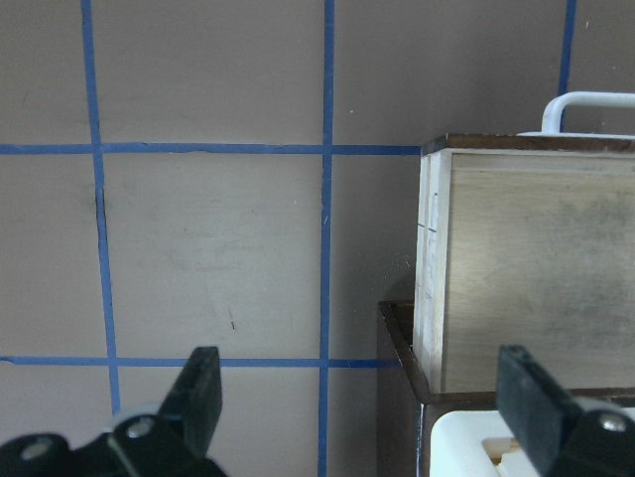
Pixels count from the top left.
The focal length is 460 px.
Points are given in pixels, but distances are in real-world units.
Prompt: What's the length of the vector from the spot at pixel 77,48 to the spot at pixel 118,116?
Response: ~7.6 cm

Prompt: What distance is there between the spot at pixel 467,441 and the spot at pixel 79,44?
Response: Straight line: 49.4 cm.

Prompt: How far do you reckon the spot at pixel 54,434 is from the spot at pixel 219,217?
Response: Just about 40.5 cm.

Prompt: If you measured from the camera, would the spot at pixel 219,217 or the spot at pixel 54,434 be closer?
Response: The spot at pixel 54,434 is nearer.

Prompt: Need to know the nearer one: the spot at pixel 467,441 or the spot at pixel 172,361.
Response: The spot at pixel 467,441 is in front.

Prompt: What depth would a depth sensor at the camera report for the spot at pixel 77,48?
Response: It's roughly 46.3 cm from the lens.

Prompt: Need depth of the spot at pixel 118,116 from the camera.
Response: The camera is 47.5 cm from the spot at pixel 118,116.

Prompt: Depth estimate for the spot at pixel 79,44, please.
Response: Depth: 46.2 cm.

